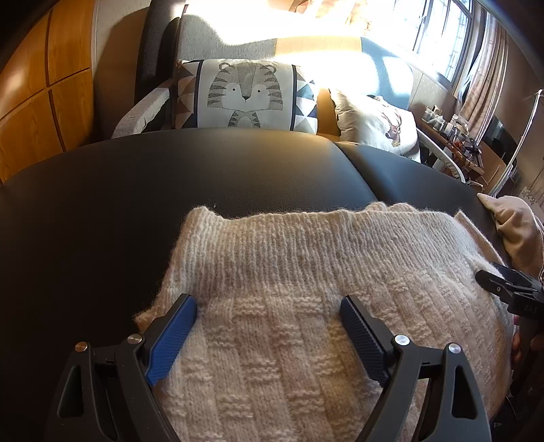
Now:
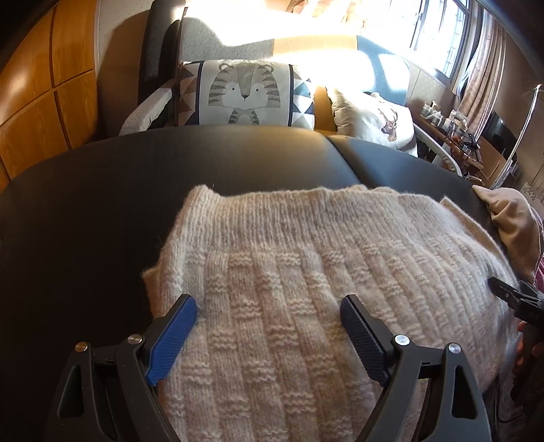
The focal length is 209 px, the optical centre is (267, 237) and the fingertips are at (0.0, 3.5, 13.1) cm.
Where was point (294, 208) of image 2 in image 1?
[313, 235]
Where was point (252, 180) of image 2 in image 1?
[255, 187]
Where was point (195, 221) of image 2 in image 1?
[193, 256]
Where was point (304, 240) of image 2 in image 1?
[326, 278]
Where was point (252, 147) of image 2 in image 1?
[256, 154]
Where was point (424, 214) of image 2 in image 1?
[444, 234]
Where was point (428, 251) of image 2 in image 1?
[451, 278]
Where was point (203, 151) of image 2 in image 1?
[202, 158]
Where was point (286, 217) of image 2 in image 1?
[303, 248]
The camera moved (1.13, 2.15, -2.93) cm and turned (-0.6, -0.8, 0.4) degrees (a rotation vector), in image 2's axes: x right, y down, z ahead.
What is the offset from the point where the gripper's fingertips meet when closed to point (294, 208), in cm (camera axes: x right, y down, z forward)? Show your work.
Same point in image 1: (313, 235)
Lens distortion: small
With the camera's turn undone = (313, 235) rotated by (0.6, 0.8, -0.4) degrees = (316, 232)
Disparity in y = 232 - 208 = 24 px
Pixels from centre = 232 - 237 = -5 px
Depth = (focal length * move down - pixels from centre * move ahead) / disparity = (209 * 2.15 - (-5) * (-2.93)) / 24 = (449.35 - 14.65) / 24 = 434.7 / 24 = 18.1 cm
Right of the camera = (x - centre x) * depth / focal length = (294 - 267) * 18.1 / 209 = 2.3 cm
Down from the camera = (y - centre y) * depth / focal length = (208 - 237) * 18.1 / 209 = -2.5 cm
Offset = (right, down, depth) - fingertips = (2.3, -2.5, 18.1) - (0.0, 3.5, 13.1) = (2.3, -6.0, 5.0) cm
Is that point where the fingertips would close? no
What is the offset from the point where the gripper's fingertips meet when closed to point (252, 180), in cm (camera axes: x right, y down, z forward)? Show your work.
Same point in image 1: (255, 187)
Lens distortion: too large to triangulate
Depth by eye ~ 24.0 cm
Right of the camera ~ -1.9 cm
Down from the camera ~ -6.7 cm
Offset = (right, down, depth) - fingertips = (-1.9, -6.7, 24.0) - (0.0, 3.5, 13.1) = (-1.9, -10.2, 10.9) cm
Is that point where the fingertips would close? no
